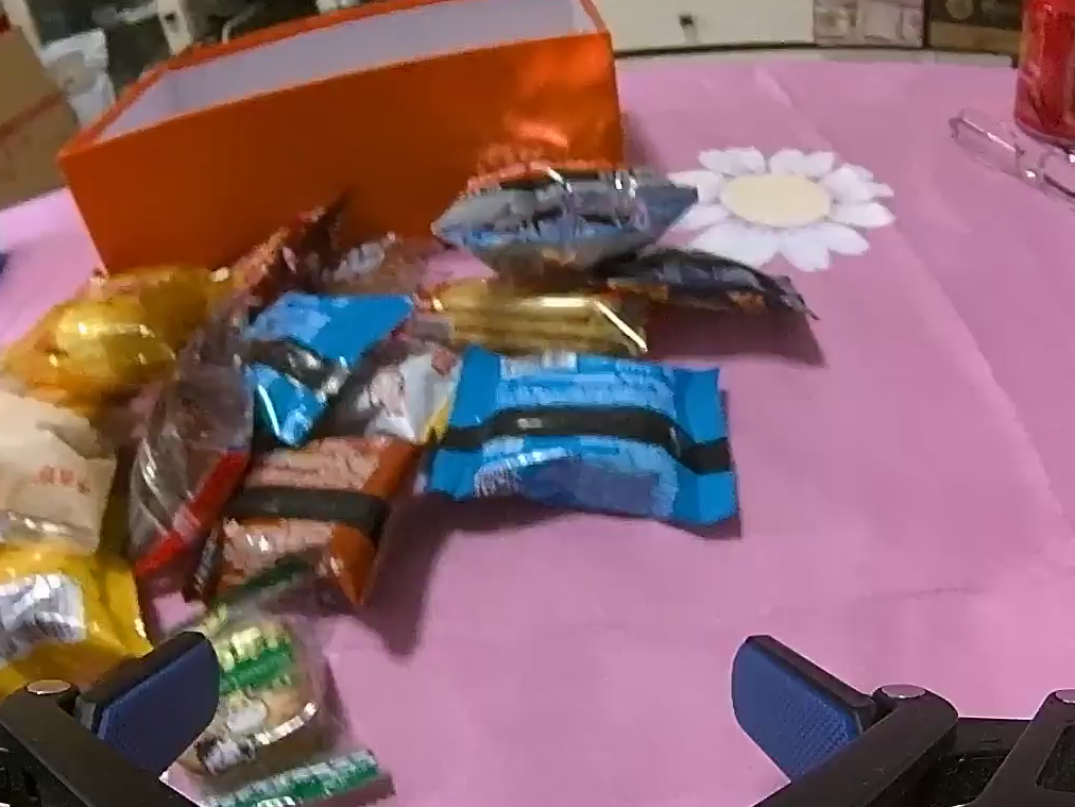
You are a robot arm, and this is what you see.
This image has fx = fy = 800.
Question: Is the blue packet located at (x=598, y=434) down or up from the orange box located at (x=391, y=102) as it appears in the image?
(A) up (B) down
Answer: B

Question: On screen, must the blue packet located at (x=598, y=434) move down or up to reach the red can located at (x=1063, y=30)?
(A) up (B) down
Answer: A

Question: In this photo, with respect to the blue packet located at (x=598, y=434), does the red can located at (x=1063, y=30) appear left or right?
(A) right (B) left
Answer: A

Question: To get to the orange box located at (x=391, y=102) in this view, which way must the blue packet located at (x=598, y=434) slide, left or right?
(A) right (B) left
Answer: B

